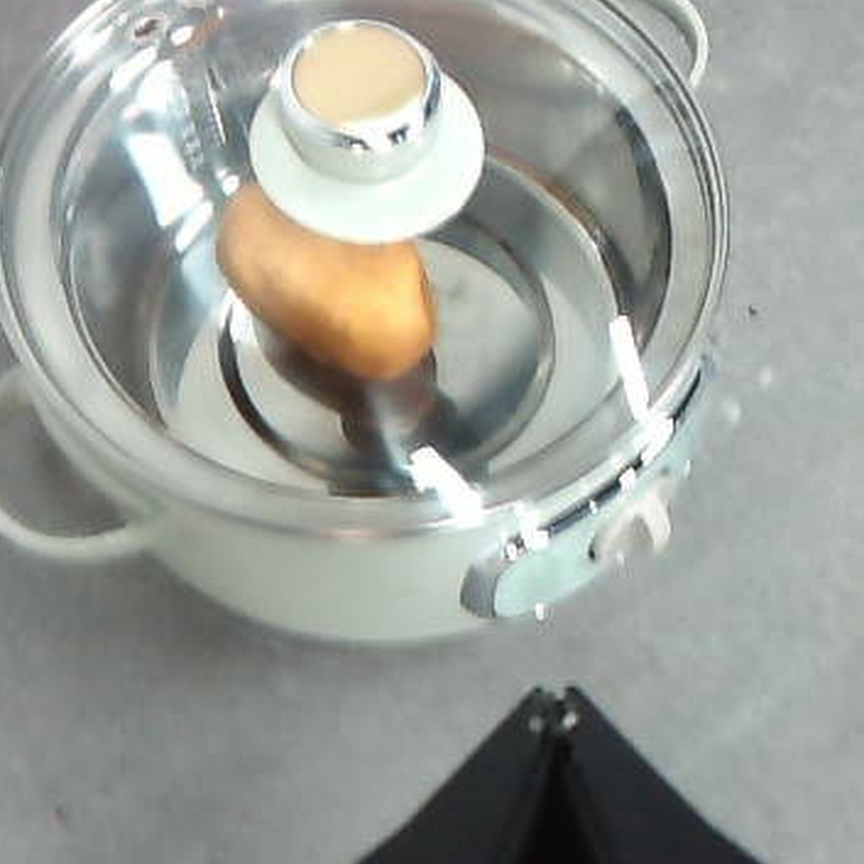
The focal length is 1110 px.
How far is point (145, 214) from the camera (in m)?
0.411
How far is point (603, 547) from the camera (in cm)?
38.2
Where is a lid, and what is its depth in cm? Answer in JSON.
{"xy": [517, 157], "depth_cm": 46.3}
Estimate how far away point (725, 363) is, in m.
0.514
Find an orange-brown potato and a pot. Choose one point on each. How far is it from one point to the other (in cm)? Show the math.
Orange-brown potato: pixel (353, 304), depth: about 39.4 cm
Pot: pixel (434, 500), depth: about 33.6 cm
Difference in the image plane: about 7.8 cm
Depth difference = 39.4 - 33.6 = 5.8 cm
Distance = sqrt(difference in the image plane^2 + depth difference^2) = sqrt(7.8^2 + 5.8^2) = 9.7 cm
